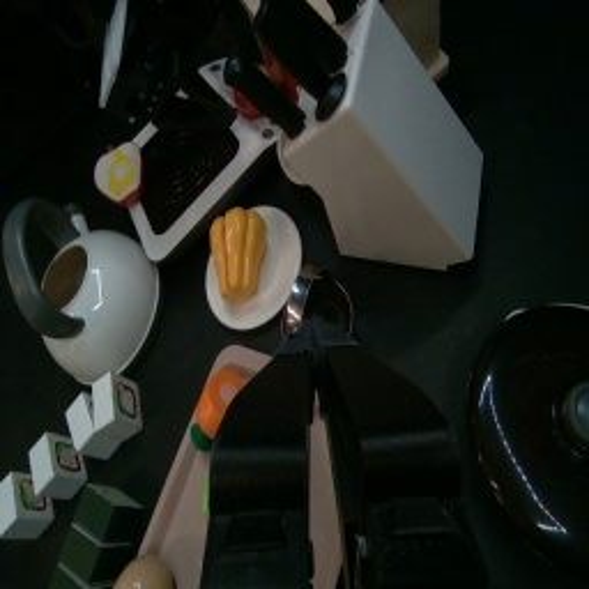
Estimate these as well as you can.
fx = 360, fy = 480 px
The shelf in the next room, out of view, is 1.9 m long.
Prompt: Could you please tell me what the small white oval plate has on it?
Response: A yellow-orange, ridged object that looks like a toy pepper is on the plate.

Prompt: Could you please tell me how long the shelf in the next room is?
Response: 1.9 m

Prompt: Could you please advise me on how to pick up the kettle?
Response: Grasp it by its dark curved handle and keep it upright in case there is liquid inside.

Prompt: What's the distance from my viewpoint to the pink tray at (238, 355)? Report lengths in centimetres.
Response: 30.7 cm

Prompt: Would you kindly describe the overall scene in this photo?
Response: A black gripper reaches over a dark surface set out with kitchen items, some of which look like toys. Around it are a kettle, a block holding black-handled items, a small plate, a pinkish tray and a shiny black rounded object. Several white cubes with printed pictures sit near the lower left.

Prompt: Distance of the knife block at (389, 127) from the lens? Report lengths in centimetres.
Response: 21.3 cm

